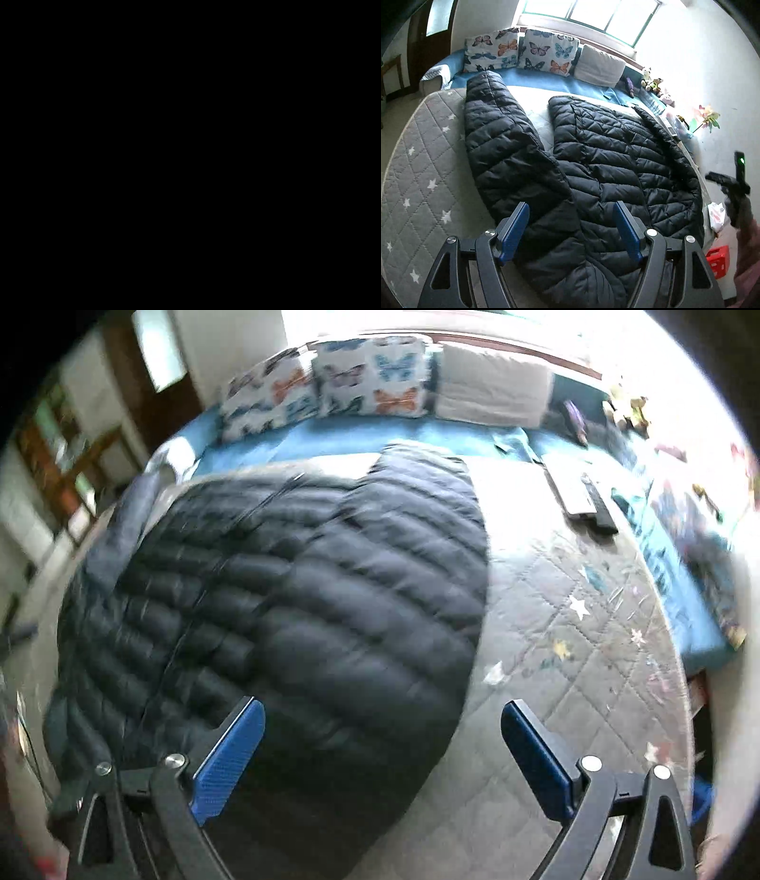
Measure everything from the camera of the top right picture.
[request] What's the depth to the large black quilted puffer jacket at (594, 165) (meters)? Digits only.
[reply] 0.289
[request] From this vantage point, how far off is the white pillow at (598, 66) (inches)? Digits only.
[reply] 57.2
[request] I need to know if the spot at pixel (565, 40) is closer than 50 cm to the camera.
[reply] No.
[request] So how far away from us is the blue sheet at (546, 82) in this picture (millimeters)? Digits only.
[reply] 1221
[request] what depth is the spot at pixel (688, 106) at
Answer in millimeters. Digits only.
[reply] 1238
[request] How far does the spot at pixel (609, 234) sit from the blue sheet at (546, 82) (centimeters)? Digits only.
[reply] 136.7
